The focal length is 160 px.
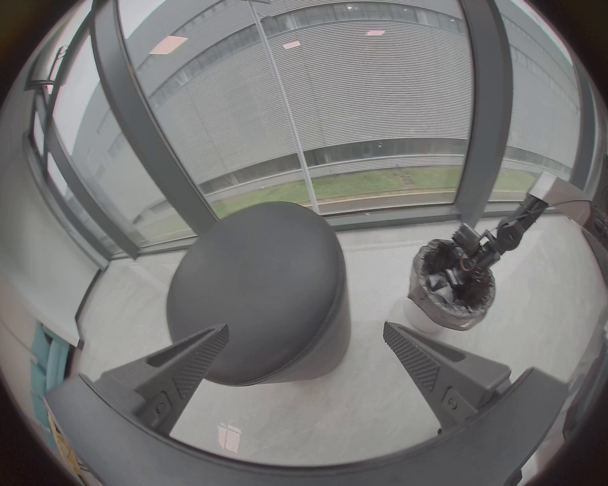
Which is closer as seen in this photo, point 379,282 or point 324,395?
point 324,395

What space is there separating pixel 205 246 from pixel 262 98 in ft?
1.94

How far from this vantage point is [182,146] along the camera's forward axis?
24.53 inches

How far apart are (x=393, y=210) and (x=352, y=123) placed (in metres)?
0.47

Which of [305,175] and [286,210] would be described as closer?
[286,210]

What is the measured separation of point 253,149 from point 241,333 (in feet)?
2.37

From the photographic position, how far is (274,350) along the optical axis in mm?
143

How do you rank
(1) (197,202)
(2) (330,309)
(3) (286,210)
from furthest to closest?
1. (1) (197,202)
2. (3) (286,210)
3. (2) (330,309)

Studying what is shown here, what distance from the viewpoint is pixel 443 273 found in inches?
16.52

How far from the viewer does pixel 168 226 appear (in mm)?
1078

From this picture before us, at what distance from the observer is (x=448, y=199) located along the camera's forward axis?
2.268 ft

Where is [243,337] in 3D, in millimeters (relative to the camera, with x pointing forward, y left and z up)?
(155, 64, -100)

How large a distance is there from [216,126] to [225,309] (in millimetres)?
755

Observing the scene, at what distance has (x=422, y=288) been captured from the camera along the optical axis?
12.79 inches

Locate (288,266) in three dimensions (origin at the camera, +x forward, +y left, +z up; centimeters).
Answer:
(20.3, 2.0, -2.8)

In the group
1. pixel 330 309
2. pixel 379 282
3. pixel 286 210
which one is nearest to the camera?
pixel 330 309

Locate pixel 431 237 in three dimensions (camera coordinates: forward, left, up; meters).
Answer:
(0.670, -0.613, 0.031)

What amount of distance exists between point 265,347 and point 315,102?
715 millimetres

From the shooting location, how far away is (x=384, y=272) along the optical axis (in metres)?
0.63

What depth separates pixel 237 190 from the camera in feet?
2.65

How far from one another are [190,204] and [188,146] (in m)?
0.31

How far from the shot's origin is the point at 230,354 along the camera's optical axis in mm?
147

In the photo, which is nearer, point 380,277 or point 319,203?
point 380,277
